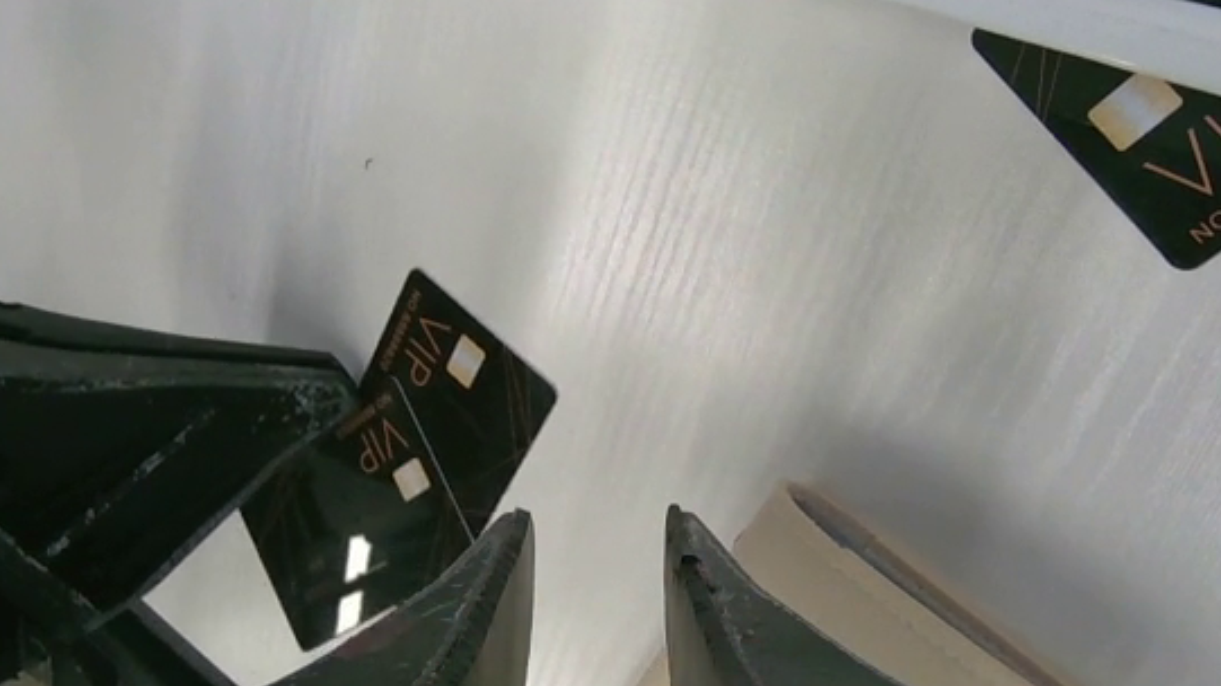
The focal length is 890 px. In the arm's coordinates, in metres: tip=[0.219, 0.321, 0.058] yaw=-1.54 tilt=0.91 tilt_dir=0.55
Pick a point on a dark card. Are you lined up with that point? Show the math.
Dark card: at (481, 402)
Going straight down, the gripper lands at: (713, 486)
Error right in the image ≈ -0.062 m
Error up in the image ≈ 0.014 m
Image right, in the arm's axes = (cos(yaw), sin(yaw)) = (cos(-1.54), sin(-1.54)) = (0.031, -1.000)
Image up, in the arm's axes = (-sin(yaw), cos(yaw)) = (1.000, 0.031)
Move = error right · image right + error up · image up = -0.062 · (0.031, -1.000) + 0.014 · (1.000, 0.031) = (0.012, 0.062) m
Target = tip + move = (0.219, 0.321) + (0.012, 0.062) = (0.231, 0.383) m
Distance to move = √(0.012² + 0.062²) = 0.063 m
Lined up (within 0.02 m)? 0.063 ≥ 0.02, so no
